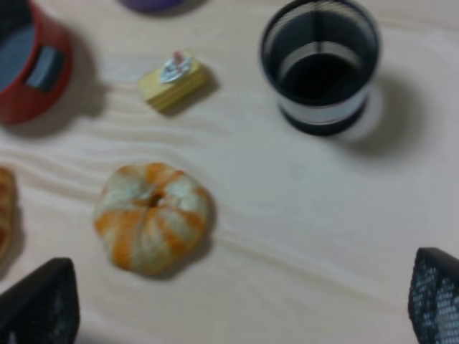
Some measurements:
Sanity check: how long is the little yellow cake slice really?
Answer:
2.5 in.
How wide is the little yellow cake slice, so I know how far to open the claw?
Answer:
1.5 in.
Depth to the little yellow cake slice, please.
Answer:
16.6 in.
